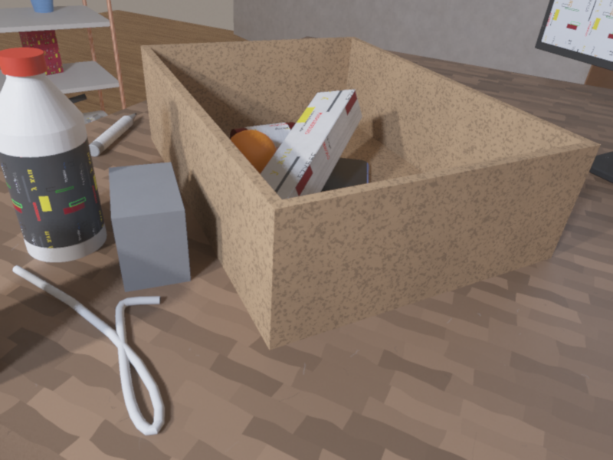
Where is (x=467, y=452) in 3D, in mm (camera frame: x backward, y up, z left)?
(-293, -136, -98)

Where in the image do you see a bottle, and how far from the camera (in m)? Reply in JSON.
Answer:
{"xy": [47, 162], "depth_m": 0.367}

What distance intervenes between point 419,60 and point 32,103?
91.8 cm

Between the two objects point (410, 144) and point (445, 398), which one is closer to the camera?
point (445, 398)

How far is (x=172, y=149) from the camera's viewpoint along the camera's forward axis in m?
0.528

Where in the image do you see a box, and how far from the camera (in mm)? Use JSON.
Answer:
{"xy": [313, 145], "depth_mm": 479}

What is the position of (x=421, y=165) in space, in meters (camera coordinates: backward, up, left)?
(-0.607, 0.081, -0.145)

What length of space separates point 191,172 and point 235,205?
12.9cm

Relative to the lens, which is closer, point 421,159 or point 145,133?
point 421,159

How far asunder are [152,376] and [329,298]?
133 millimetres

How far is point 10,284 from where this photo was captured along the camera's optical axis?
0.389 metres

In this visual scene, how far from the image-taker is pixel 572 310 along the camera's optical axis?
40.9 centimetres

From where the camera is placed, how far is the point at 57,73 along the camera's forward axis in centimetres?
174.5

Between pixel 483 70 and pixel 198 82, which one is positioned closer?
pixel 198 82

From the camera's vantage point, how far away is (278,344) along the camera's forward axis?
0.351 meters

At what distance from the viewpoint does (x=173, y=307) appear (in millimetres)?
380

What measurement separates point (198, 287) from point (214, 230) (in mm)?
56

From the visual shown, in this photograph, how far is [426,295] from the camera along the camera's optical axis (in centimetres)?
40.6

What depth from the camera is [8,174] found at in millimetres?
374

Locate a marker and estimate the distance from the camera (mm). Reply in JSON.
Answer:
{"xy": [111, 135], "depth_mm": 612}

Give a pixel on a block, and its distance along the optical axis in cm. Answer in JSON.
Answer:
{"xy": [149, 225], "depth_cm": 36.5}
